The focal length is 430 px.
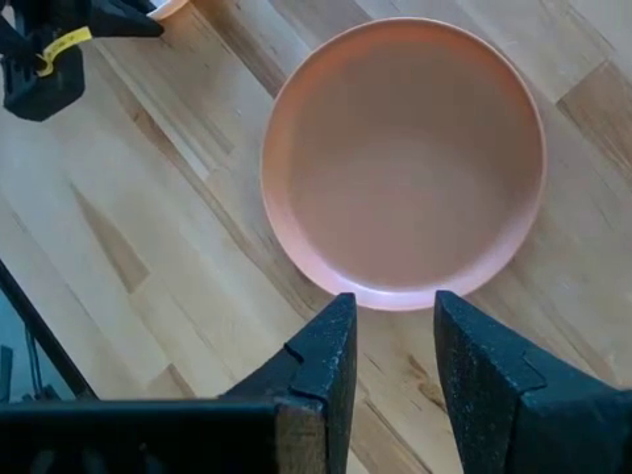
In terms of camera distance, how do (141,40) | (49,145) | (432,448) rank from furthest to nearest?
(49,145)
(141,40)
(432,448)

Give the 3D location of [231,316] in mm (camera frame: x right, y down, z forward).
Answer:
(-68, 65, 354)

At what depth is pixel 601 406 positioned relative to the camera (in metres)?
0.042

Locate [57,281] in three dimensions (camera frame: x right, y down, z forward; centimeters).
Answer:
(-24.3, 4.2, 42.4)

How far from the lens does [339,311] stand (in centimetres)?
9.2

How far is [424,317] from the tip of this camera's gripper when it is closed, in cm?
19.7

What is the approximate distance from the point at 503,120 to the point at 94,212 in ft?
1.142

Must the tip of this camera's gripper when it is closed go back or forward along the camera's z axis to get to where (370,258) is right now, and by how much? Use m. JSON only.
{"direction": "forward", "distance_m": 0.196}

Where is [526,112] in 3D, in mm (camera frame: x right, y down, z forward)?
(127, -75, 246)

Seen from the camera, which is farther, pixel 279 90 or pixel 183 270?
pixel 183 270

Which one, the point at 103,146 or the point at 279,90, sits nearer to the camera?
the point at 279,90

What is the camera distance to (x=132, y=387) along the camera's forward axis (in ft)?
1.321

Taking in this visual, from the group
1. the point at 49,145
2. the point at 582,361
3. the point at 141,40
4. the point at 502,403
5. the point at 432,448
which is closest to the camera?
the point at 502,403

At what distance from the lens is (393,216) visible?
0.965 feet

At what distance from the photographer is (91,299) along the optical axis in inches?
16.14

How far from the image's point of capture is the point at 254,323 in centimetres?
34.6

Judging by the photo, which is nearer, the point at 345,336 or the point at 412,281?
the point at 345,336

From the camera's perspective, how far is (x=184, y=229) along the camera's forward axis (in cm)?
36.2

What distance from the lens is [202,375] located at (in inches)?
14.61

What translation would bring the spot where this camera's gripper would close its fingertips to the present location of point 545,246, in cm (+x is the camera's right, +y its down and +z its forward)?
(12.6, -1.3, 15.1)

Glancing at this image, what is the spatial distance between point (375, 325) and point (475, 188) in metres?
0.120

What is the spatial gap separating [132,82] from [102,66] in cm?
3.5

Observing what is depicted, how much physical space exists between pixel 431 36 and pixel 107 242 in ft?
1.044

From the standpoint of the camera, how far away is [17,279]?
1.459 feet

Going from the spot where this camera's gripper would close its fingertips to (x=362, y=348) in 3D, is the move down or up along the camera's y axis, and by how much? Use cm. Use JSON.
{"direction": "down", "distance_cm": 6.3}

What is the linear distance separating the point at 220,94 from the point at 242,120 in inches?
1.12

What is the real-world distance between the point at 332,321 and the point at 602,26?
263 mm
